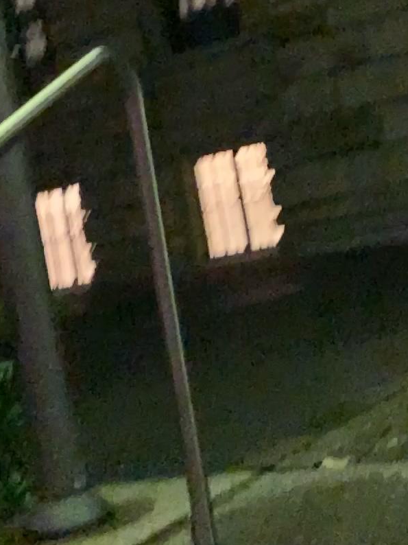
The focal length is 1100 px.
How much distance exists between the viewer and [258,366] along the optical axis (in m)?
4.22

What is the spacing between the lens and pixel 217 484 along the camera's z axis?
243 centimetres

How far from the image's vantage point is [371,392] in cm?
332

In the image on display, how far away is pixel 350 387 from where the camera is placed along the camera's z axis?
347 cm
